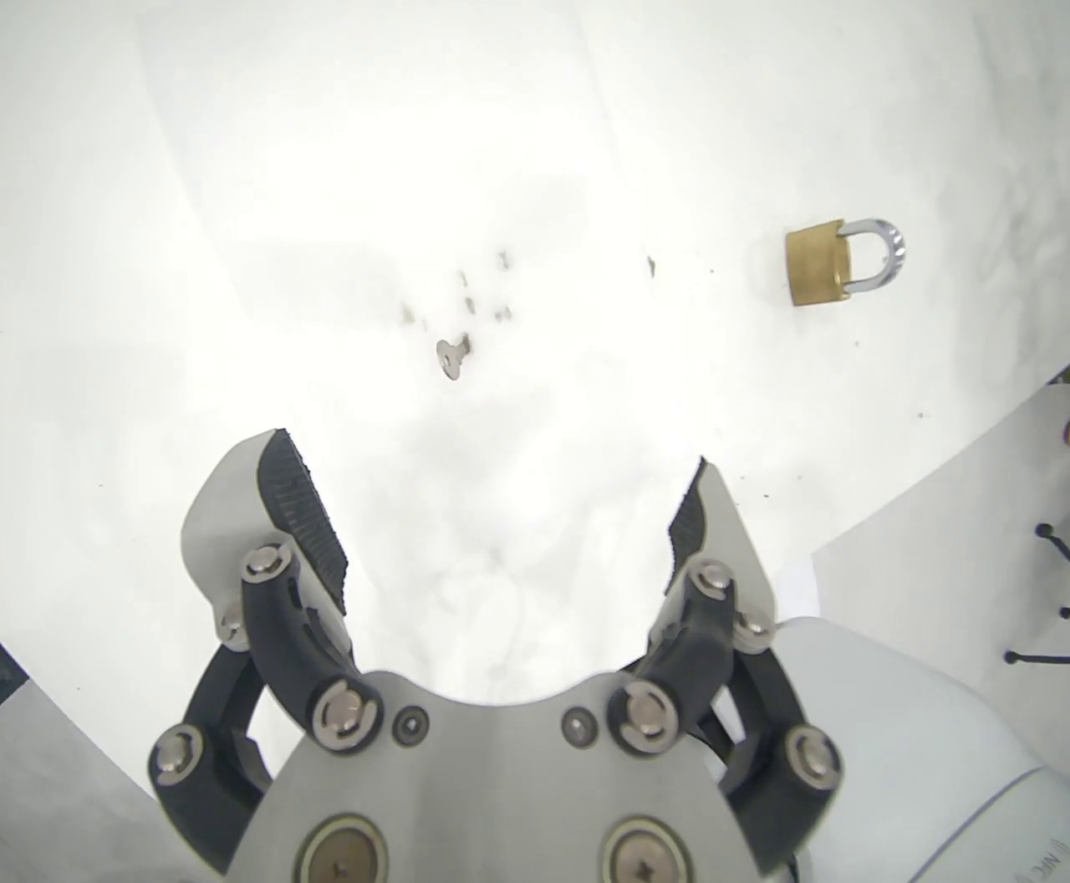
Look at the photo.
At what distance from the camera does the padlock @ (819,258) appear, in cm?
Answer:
21.9
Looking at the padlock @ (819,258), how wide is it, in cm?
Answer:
4.1
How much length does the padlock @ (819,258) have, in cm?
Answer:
5.9
